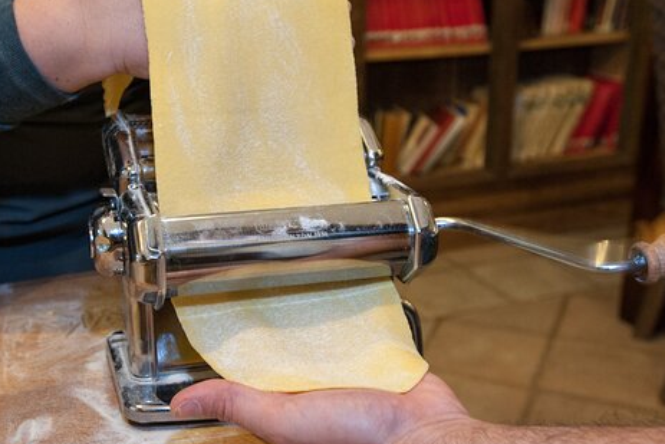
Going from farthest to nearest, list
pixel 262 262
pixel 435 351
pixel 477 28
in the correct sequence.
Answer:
pixel 477 28, pixel 435 351, pixel 262 262

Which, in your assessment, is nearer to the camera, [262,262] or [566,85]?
[262,262]

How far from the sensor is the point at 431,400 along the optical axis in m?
0.63

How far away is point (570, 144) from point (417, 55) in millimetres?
711

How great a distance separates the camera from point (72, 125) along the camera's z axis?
96 cm

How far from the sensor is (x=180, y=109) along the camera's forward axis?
2.17 feet

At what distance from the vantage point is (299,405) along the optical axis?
61 cm

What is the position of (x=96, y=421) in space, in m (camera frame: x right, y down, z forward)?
(-0.19, 0.16, 0.69)

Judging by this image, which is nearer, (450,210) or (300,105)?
(300,105)

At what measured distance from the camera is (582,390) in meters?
2.07

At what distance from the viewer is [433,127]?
279cm

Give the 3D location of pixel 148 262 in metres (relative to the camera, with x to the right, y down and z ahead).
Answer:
(-0.13, 0.03, 0.60)

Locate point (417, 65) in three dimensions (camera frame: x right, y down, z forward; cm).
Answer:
(28, -52, 288)

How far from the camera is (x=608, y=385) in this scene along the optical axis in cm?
210

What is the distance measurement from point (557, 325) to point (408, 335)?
1.77m

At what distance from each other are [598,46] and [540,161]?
50cm

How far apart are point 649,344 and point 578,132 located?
37.4 inches

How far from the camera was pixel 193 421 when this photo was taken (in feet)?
2.25

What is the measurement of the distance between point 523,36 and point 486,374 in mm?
1215

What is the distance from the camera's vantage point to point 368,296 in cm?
70

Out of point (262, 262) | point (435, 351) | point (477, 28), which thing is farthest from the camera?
point (477, 28)

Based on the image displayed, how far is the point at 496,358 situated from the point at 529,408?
23 centimetres

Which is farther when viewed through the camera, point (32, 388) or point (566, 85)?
point (566, 85)
